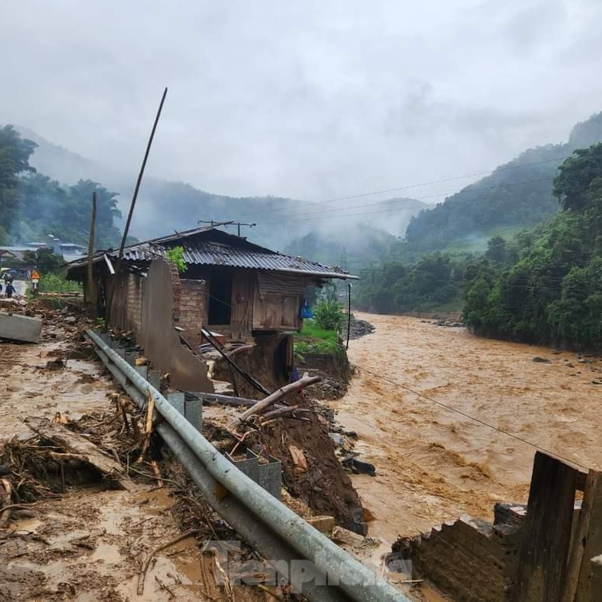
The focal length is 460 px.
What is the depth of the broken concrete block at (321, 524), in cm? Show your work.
Endpoints: (306, 520), (335, 520)
Actual span ≈ 15.7 cm
Apparent span = 335 - 306 = 29 px
Depth = focal length × actual span / apparent span = 460 × 15.7 / 29 = 249.0 cm
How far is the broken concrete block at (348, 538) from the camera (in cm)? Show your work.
Endpoints: (332, 531), (363, 543)
Actual span ≈ 20.8 cm
Apparent span = √((363 - 332)² + (543 - 531)²) = 33 px
Depth = focal length × actual span / apparent span = 460 × 20.8 / 33 = 289.9 cm
